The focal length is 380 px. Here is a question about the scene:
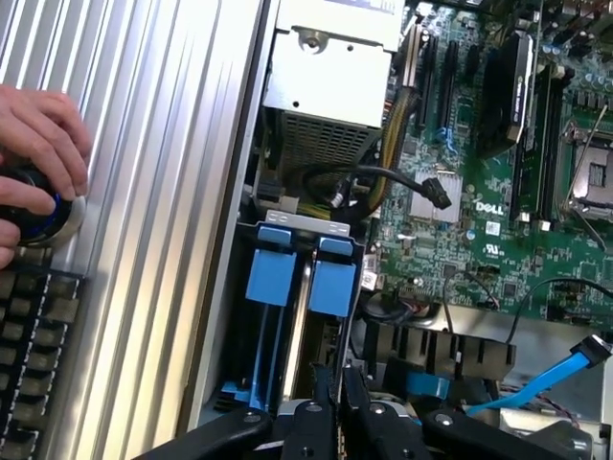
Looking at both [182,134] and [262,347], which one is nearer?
[262,347]

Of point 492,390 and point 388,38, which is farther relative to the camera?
point 492,390

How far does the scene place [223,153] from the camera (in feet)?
1.190

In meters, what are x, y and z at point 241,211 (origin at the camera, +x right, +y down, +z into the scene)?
(-0.036, -0.013, 0.210)

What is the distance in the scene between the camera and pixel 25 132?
0.281 meters

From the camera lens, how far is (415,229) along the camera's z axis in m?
0.343

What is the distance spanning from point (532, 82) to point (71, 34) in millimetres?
420

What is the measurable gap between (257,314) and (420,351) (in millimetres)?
117

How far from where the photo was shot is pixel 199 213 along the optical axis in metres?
0.355

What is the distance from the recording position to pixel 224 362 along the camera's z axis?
228mm

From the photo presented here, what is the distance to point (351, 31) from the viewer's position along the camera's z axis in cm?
19.9

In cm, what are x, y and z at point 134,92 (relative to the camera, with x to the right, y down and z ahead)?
(-16.7, -13.8, 36.4)

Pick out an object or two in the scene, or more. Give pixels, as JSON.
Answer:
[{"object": "blue data cable", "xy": [546, 382]}]

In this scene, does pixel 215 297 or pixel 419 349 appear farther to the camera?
pixel 419 349

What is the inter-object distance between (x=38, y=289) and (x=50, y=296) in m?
0.011

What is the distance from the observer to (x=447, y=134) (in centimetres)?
33.9

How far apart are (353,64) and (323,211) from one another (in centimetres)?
10.2

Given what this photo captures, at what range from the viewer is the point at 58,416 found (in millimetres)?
323
